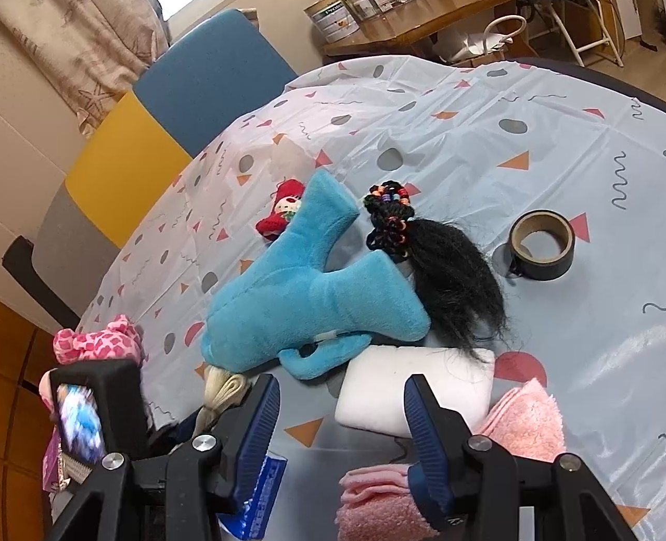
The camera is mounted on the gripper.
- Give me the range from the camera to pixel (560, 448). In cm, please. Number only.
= 10.1
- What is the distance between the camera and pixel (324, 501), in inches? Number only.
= 6.8
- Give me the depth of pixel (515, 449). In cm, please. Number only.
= 10.2
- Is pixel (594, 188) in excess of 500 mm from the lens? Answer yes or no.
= No.
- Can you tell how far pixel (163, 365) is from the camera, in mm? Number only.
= 369
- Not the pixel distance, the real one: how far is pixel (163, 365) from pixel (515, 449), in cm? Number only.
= 40.6
